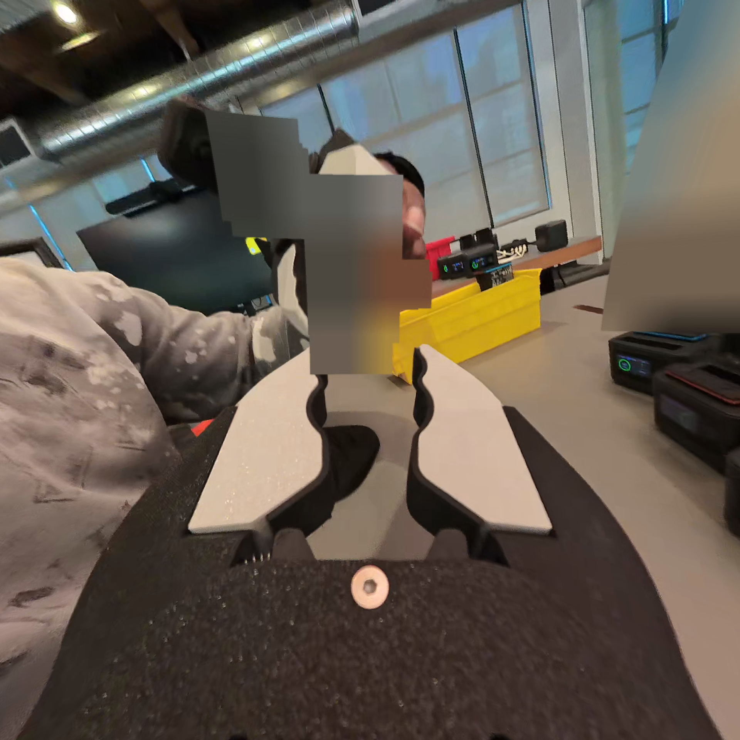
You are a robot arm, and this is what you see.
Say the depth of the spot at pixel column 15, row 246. Roughly 61.4cm
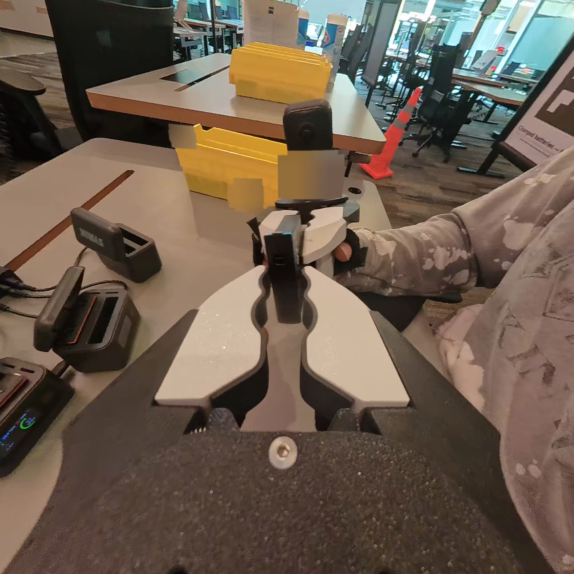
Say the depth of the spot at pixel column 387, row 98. Roughly 450.9cm
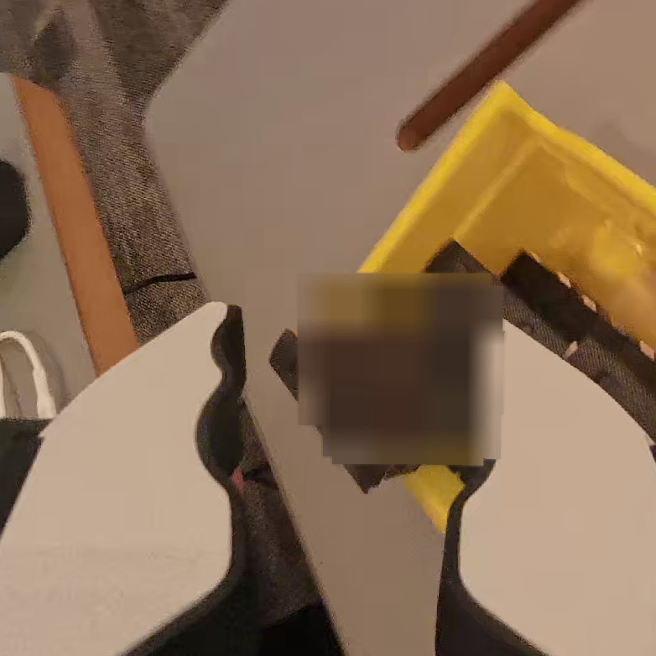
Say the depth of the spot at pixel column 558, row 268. Roughly 27.2cm
